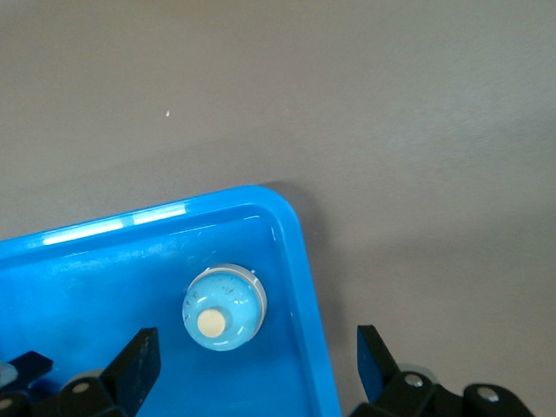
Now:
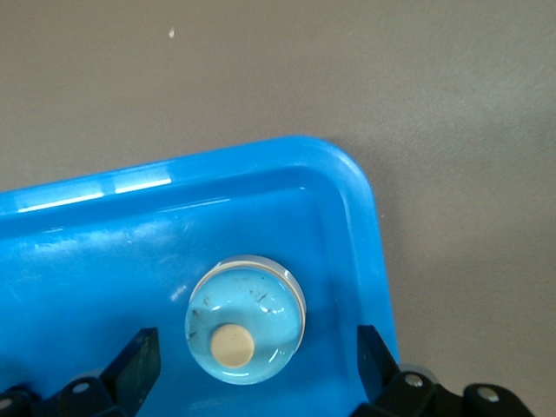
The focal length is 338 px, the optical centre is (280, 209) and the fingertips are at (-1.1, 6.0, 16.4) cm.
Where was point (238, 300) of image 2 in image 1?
[215, 293]
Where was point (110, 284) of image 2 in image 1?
[132, 287]
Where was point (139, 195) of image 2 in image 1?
[149, 226]
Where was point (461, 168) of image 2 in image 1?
[367, 197]
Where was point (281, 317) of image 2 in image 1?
[246, 304]
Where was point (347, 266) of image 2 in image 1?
[287, 271]
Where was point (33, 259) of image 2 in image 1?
[78, 271]
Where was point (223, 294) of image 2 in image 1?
[206, 289]
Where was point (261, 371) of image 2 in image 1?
[232, 341]
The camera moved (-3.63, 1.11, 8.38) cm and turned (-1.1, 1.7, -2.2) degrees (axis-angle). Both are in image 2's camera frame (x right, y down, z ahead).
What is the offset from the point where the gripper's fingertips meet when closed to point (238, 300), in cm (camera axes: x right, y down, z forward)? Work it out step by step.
Match in image 1: (215, 293)
Lens distortion: small
Without the rotation = (215, 293) rotated by (1.1, -1.7, 2.2) degrees = (202, 284)
Disparity in x = 202 − 238 = -36 px
Pixels from centre = 202 − 280 = -78 px
Depth = (focal length × move right − pixels from centre × move ahead) ÷ disparity = (338 × (-3.63) − (-78) × 8.38) ÷ (-36) = (-1226.94 − (-653.64)) ÷ (-36) = -573.3 ÷ (-36) = 15.9 cm
Right of the camera = (x − centre x) × depth ÷ focal length = (238 − 280) × 15.9 ÷ 338 = -2.0 cm
Down from the camera = (y − centre y) × depth ÷ focal length = (300 − 209) × 15.9 ÷ 338 = 4.3 cm
Offset = (right, down, depth) − fingertips = (-2.0, 4.3, 15.9) − (-1.1, 6.0, 16.4) = (-0.9, -1.7, -0.5) cm
Between the fingers? maybe
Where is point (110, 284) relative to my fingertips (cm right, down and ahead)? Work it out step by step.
Match in image 1: (132, 287)
Lens distortion: small
Without the rotation = (132, 287) rotated by (1.1, -1.7, 2.2) degrees = (118, 275)
Disparity in y = 275 − 284 = -9 px, too small to triangulate
Estimated depth ≈ 20.1 cm
Right of the camera = (x − centre x) × depth ÷ focal length = (110 − 280) × 20.1 ÷ 338 = -10.1 cm
Down from the camera = (y − centre y) × depth ÷ focal length = (284 − 209) × 20.1 ÷ 338 = 4.5 cm
Offset = (right, down, depth) − fingertips = (-10.1, 4.5, 20.1) − (-1.1, 6.0, 16.4) = (-9.0, -1.5, 3.7) cm
Between the fingers? no
